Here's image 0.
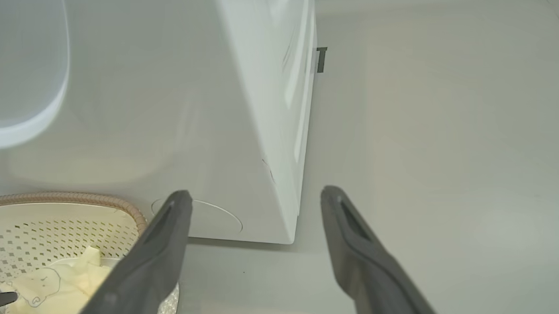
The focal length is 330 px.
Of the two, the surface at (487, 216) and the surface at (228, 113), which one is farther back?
the surface at (487, 216)
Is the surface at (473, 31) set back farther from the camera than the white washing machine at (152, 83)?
yes
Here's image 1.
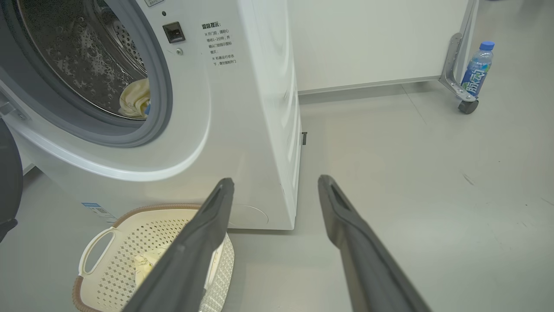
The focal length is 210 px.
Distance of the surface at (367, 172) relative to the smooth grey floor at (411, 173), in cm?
about 12.3 cm
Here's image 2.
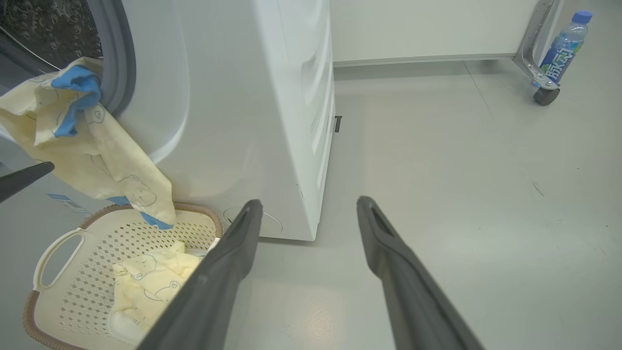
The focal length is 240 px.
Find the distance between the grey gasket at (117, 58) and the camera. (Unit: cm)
about 24.0 cm
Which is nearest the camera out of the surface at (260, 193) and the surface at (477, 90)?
the surface at (260, 193)
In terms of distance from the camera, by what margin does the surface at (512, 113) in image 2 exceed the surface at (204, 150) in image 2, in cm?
about 37.8 cm
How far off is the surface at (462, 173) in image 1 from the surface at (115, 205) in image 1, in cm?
about 96.9 cm
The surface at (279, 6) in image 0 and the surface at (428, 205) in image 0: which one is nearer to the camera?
the surface at (279, 6) in image 0
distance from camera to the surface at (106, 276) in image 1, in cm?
about 45.2 cm
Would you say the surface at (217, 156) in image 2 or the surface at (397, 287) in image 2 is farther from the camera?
the surface at (217, 156) in image 2
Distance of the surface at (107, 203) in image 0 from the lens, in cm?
about 35.2 cm
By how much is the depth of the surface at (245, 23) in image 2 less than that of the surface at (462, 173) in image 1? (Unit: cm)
41.8 cm
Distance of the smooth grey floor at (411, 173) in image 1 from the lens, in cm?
about 62.9 cm
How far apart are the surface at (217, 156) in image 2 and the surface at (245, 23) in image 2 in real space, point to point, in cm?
about 17.3 cm
